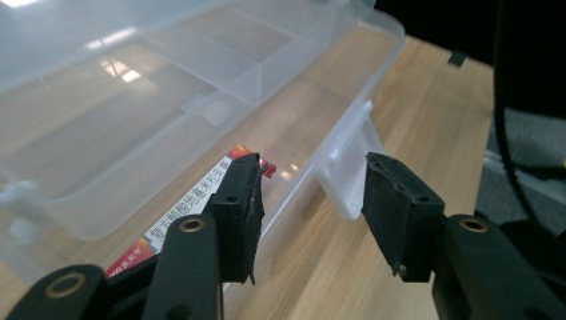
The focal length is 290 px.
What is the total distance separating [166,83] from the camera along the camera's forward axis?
342mm

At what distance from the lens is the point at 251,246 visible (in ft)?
0.272

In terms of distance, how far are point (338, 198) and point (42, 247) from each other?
0.221 m

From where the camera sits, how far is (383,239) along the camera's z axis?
0.285 ft

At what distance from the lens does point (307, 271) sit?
0.219 meters

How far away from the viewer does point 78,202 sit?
8.49 inches

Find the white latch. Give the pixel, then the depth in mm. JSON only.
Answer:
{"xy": [347, 175], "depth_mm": 200}

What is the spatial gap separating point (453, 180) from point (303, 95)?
0.626ft

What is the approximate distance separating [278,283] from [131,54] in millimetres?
337

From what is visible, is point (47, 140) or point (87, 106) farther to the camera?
point (87, 106)

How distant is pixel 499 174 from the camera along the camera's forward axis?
3.682 ft

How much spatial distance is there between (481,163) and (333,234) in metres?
0.202

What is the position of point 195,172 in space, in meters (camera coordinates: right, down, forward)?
(-0.079, 0.012, 0.264)

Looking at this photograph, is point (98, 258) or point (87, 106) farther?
point (87, 106)

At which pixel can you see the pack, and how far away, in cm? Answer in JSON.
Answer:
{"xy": [202, 191], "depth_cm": 23.6}

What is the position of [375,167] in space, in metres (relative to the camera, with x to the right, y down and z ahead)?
(0.030, 0.003, 0.094)

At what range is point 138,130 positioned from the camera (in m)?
0.291

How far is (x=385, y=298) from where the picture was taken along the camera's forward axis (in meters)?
0.214

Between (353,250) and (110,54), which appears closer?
(353,250)
